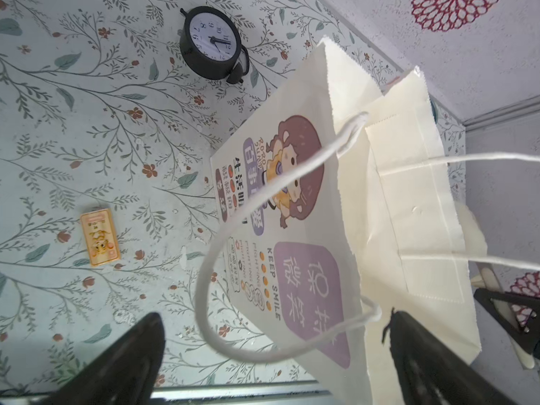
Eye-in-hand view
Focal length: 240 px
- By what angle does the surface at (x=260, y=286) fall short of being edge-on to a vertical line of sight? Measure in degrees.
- 0°
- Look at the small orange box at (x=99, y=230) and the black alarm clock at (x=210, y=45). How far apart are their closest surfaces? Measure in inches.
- 9 in
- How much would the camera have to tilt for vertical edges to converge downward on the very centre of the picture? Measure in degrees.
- 28°
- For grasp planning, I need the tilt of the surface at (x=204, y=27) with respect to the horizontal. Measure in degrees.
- 9°
